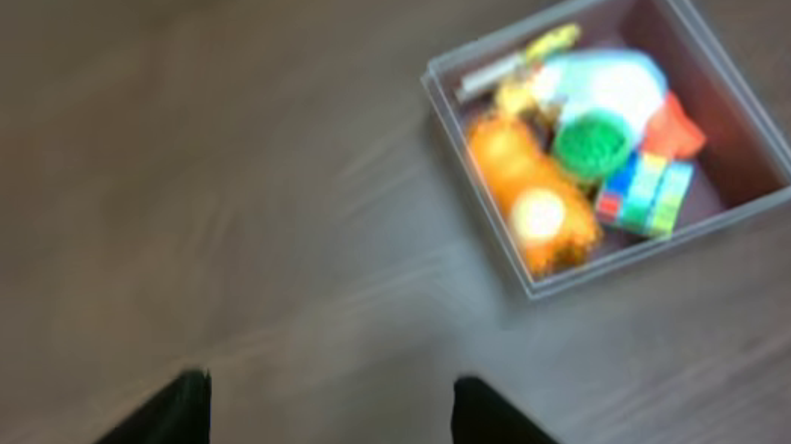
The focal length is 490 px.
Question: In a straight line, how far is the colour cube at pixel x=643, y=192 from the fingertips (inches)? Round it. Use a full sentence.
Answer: The Euclidean distance from the gripper fingertips to the colour cube at pixel x=643, y=192 is 15 inches.

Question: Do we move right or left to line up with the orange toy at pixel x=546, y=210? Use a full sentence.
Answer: To bring the tool in line with the orange toy at pixel x=546, y=210, nudge it right.

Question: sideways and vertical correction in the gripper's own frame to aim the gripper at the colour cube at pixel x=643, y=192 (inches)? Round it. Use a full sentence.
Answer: In the gripper's own frame, pointing the fingers straight at the colour cube at pixel x=643, y=192 calls for a shift of 9 inches right and 3 inches down.

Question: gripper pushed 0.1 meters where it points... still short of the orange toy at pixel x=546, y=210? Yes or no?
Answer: Yes

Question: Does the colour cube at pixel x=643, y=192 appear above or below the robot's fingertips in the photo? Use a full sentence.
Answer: The colour cube at pixel x=643, y=192 appears above the robot's fingertips in the photo.

